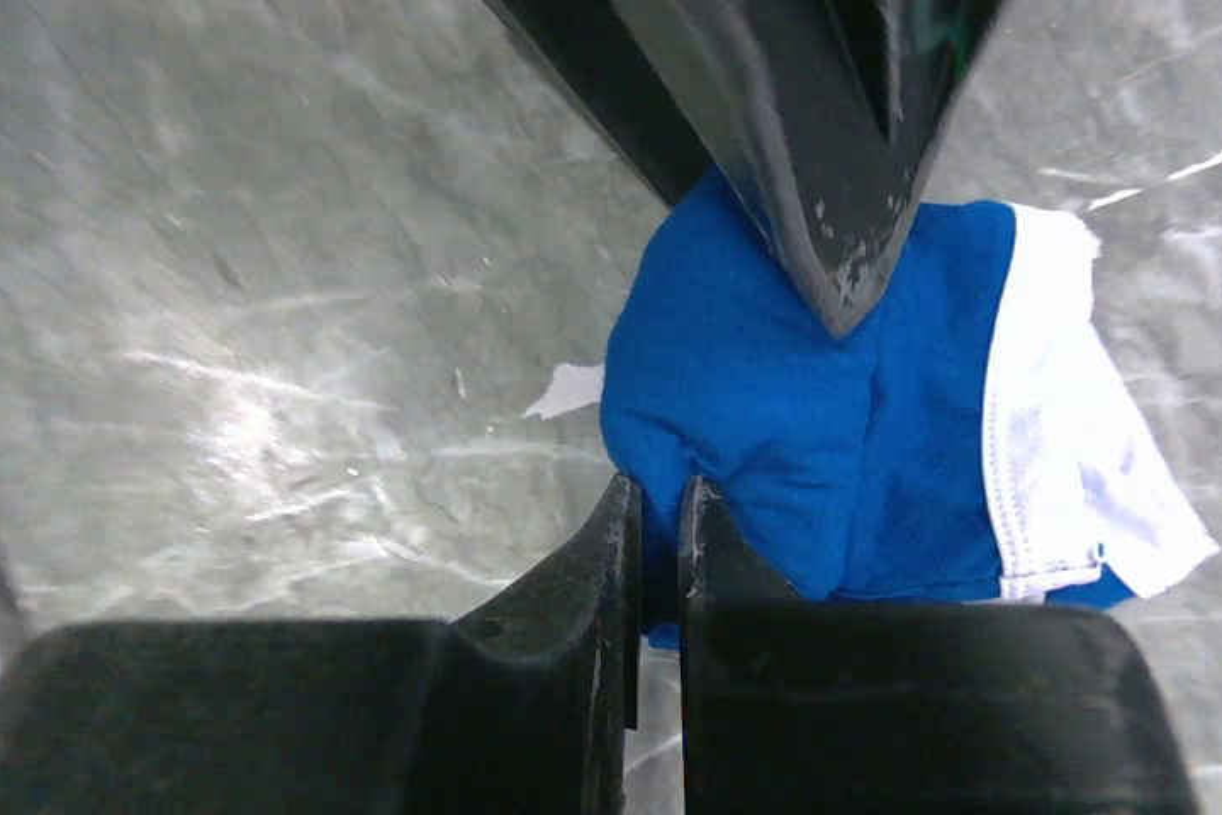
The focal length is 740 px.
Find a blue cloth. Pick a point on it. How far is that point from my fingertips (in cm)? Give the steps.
Where the fingertips would meet: at (673, 497), depth ≈ 14.9 cm
Blue cloth: at (825, 423), depth ≈ 14.0 cm
Ahead = object depth - fingertip depth = 14.0 - 14.9 = -0.9 cm
Right of the fingertips ≈ 2.9 cm
Down from the fingertips ≈ -1.5 cm
Distance = √(ahead² + right² + down²) = √((-0.9)² + 2.9² + (-1.5)²) = 3.4 cm
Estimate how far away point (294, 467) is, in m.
0.152
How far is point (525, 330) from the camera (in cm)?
16.4
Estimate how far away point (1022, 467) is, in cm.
14.8
